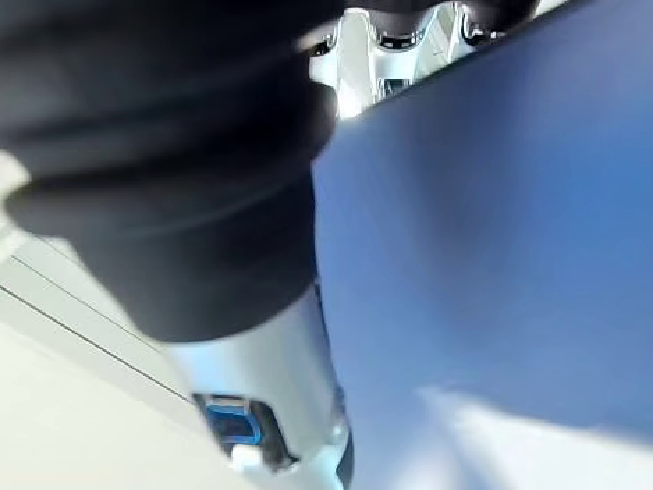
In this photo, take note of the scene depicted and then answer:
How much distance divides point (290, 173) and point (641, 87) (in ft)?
0.210

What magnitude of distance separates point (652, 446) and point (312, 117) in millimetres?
114

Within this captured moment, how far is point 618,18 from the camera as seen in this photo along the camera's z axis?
0.231 feet

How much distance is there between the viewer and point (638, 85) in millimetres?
73

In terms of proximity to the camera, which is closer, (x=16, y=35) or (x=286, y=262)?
(x=16, y=35)

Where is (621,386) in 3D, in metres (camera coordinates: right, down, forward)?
(0.074, 0.035, 0.099)

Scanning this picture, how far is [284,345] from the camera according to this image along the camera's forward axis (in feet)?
0.270

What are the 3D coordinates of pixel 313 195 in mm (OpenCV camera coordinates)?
(-2, -9, 77)

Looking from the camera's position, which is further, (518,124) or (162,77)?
(518,124)

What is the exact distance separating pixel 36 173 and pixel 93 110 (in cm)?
1.6

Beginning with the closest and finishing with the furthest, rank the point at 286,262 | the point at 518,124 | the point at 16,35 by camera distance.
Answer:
1. the point at 16,35
2. the point at 286,262
3. the point at 518,124

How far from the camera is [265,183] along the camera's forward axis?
0.214ft

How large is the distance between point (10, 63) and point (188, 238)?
3.0 centimetres

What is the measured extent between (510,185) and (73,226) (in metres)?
0.102

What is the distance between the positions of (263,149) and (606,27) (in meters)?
0.063

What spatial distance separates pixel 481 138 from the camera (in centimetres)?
11.0

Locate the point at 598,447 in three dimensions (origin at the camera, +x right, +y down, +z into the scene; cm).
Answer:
(7.6, 5.6, 11.0)

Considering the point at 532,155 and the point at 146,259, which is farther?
the point at 532,155

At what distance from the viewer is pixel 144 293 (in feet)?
0.236

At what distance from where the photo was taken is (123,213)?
0.063 m

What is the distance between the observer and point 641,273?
8.5cm

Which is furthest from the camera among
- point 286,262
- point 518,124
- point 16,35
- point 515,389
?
point 515,389

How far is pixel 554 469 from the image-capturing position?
5.76 inches
